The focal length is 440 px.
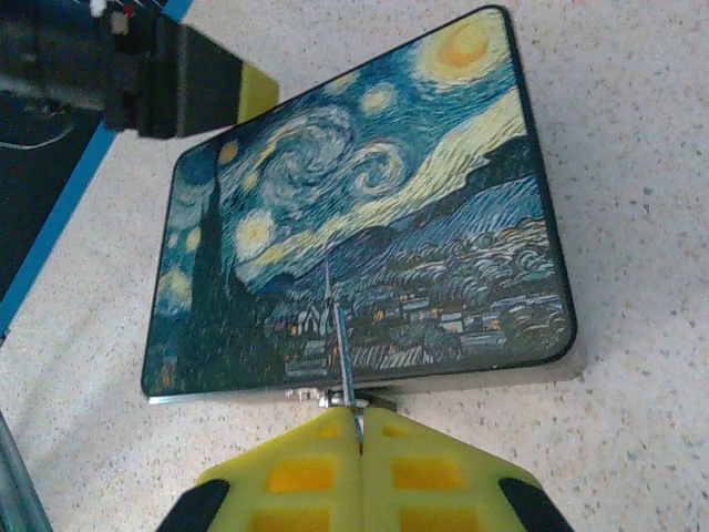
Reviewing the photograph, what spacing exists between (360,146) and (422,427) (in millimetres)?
176

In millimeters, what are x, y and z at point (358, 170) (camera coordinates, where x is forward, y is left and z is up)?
(225, -1, 52)

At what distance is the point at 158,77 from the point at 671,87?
0.936 ft

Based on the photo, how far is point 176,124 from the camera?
25.2cm

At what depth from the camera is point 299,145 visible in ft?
0.834

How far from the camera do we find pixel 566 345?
148 millimetres

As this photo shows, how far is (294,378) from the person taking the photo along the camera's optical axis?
8.10 inches

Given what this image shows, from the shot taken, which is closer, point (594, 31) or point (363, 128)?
point (363, 128)

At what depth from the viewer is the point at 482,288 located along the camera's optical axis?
0.171 meters

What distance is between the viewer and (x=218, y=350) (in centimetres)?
23.8

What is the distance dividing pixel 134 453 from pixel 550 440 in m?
0.338

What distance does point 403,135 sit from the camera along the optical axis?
0.708ft

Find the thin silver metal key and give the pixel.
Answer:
(340, 327)

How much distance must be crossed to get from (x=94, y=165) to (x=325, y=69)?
42.1 centimetres

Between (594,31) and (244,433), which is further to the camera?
(244,433)

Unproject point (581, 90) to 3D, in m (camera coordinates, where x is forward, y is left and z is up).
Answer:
(0.266, -0.139, 0.112)

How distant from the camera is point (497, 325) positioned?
0.537ft

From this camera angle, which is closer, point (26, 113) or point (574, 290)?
point (574, 290)
